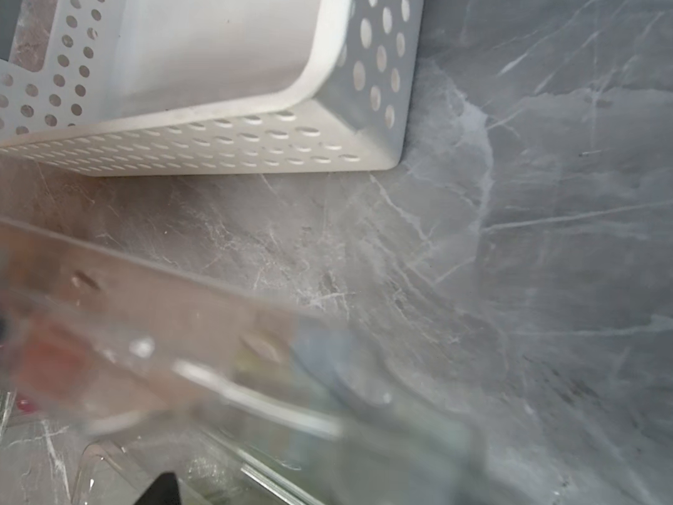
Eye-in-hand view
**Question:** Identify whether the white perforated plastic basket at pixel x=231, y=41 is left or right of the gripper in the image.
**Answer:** left

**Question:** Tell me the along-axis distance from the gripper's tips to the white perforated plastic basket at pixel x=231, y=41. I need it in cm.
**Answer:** 24

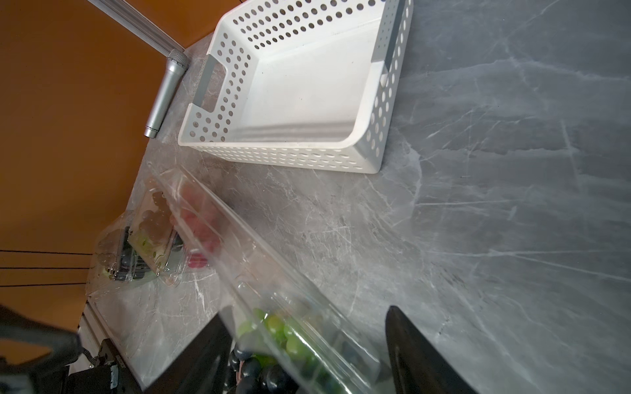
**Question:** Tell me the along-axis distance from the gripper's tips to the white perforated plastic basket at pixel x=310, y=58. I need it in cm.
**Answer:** 32

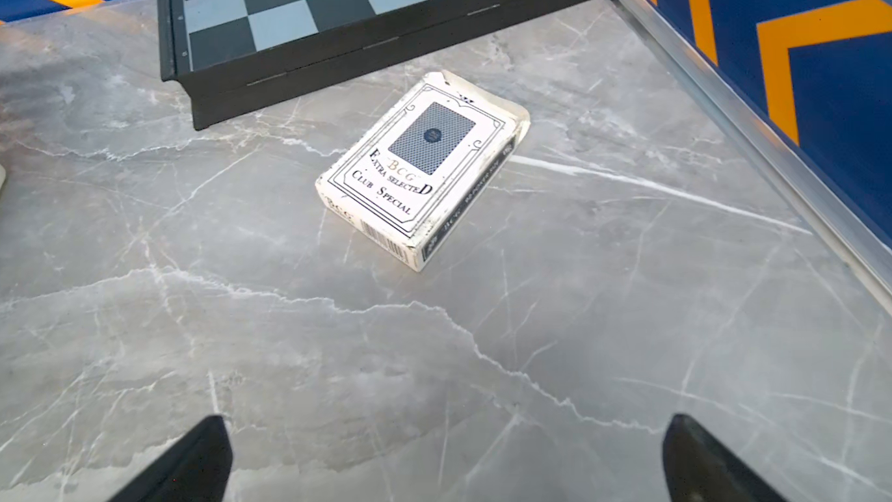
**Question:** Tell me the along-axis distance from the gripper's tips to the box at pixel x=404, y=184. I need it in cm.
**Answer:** 13

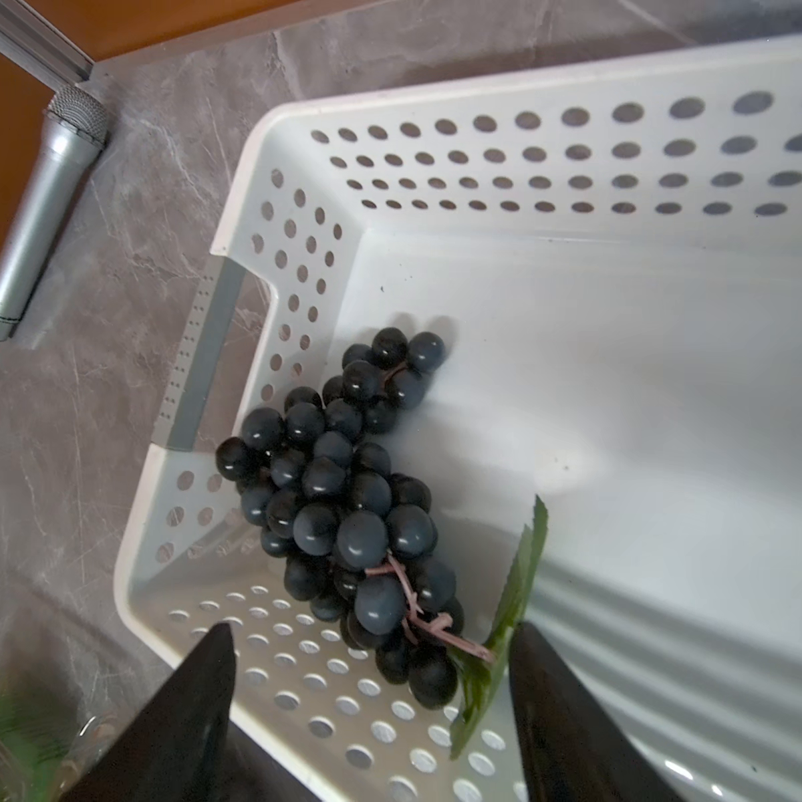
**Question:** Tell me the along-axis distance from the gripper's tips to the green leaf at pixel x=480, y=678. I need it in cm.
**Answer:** 3

